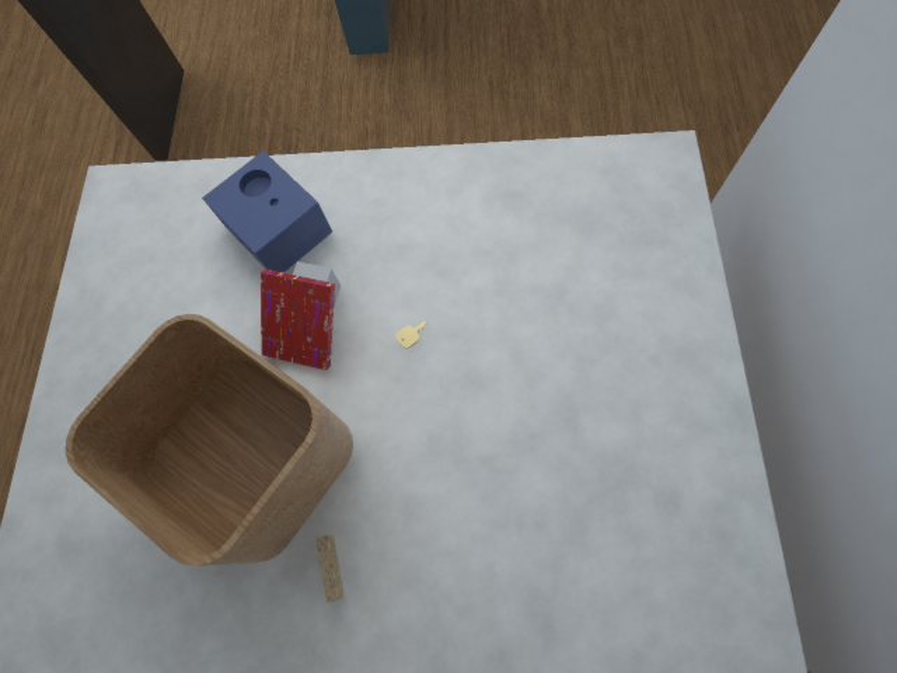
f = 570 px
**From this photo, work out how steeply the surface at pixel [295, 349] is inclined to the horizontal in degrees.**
43 degrees

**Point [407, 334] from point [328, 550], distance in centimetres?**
28 cm

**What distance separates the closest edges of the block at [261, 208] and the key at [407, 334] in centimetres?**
18 cm

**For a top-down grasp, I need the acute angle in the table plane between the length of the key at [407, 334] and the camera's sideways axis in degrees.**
38 degrees

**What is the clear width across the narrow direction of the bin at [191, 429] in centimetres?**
18 cm

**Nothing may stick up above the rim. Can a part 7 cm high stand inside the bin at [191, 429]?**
yes

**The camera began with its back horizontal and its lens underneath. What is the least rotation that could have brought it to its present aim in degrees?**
21 degrees

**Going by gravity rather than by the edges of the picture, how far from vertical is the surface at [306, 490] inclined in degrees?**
0 degrees

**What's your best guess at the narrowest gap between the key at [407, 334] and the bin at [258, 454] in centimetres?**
12 cm

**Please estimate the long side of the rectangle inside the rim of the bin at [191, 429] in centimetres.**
20 cm

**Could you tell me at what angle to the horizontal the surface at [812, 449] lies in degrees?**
90 degrees

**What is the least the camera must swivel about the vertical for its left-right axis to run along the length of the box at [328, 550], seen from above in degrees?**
75 degrees

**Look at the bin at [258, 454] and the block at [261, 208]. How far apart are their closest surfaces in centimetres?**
12 cm

